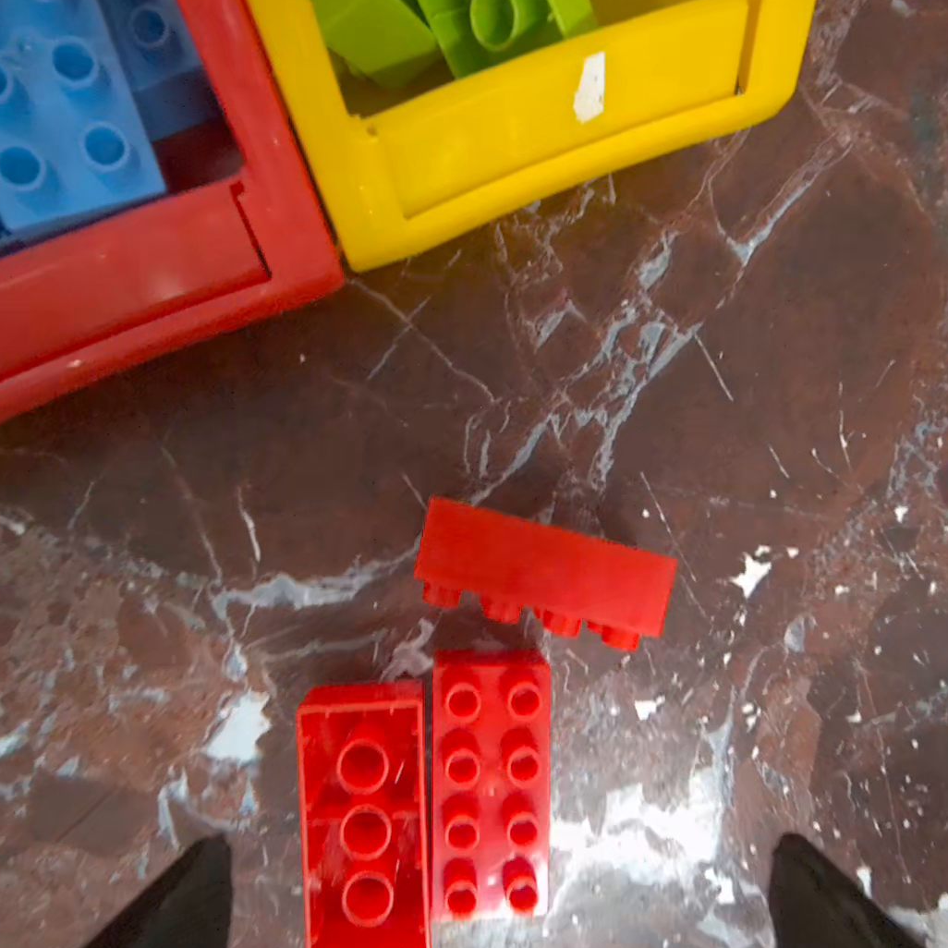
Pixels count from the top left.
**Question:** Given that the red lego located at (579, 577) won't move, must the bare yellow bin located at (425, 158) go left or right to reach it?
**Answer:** right

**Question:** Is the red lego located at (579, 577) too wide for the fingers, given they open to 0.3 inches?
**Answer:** yes

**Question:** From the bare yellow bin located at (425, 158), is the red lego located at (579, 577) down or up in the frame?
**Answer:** down

